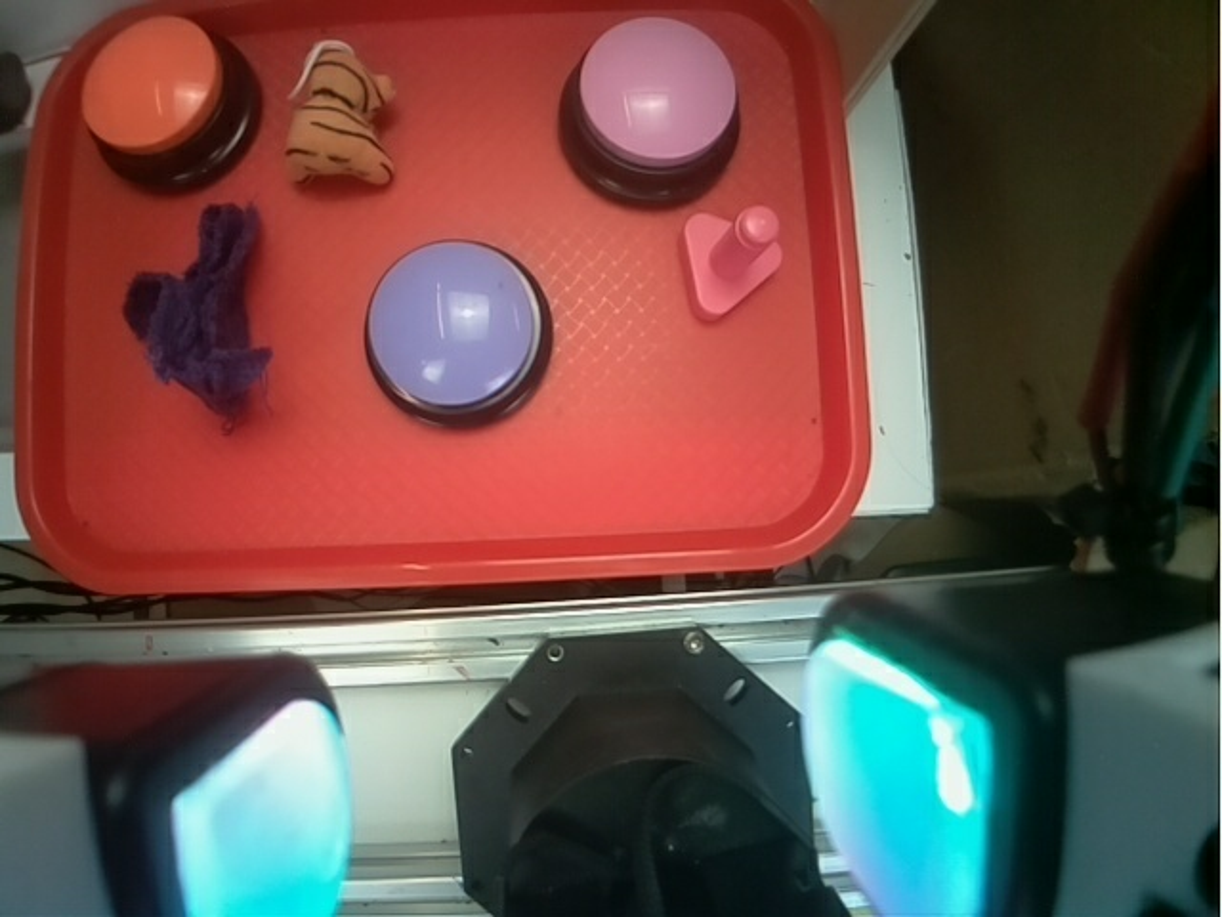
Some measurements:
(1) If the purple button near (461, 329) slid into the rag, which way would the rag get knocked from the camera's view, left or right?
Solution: left
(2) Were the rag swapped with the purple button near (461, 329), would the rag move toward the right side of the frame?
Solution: yes
